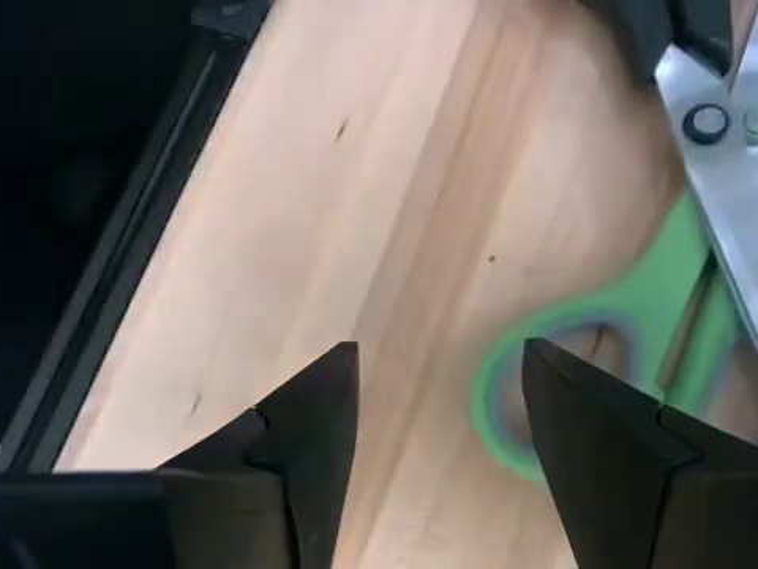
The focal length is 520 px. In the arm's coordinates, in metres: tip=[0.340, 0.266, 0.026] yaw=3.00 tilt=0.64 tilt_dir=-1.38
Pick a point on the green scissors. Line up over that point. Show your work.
Green scissors: pixel (643, 305)
Where the gripper would land: (467, 375)
Gap right in the picture ≈ 0.043 m
Gap up in the picture ≈ 0.016 m
Picture right, in the arm's axes = (cos(yaw), sin(yaw)) = (cos(3.00), sin(3.00)) = (-0.990, 0.141)
Picture up, in the arm's axes = (-sin(yaw), cos(yaw)) = (-0.141, -0.990)
Move = gap right × picture right + gap up × picture up = 0.043 × (-0.990, 0.141) + 0.016 × (-0.141, -0.990) = (-0.045, -0.010) m
Target = tip + move = (0.340, 0.266) + (-0.045, -0.010) = (0.295, 0.256) m
Distance to move = √((-0.045)² + (-0.010)²) = 0.046 m
Already lined up (within 0.02 m)? 0.046 ≥ 0.02, so no
